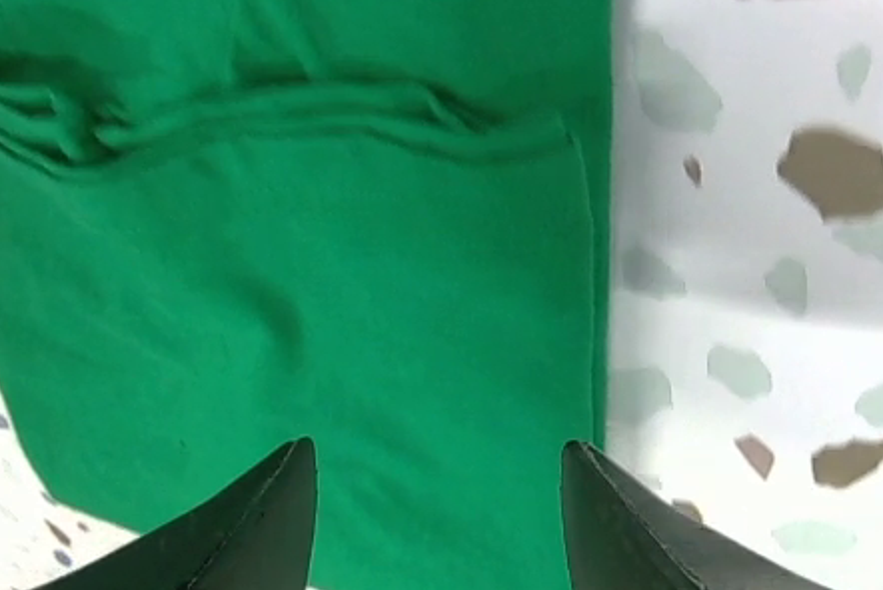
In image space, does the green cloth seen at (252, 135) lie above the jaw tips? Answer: Yes
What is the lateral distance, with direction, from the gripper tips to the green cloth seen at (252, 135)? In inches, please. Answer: Left: 1.6 in
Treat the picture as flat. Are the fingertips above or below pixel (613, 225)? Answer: Below
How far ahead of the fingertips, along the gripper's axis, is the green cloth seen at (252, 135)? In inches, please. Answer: 2.4 in
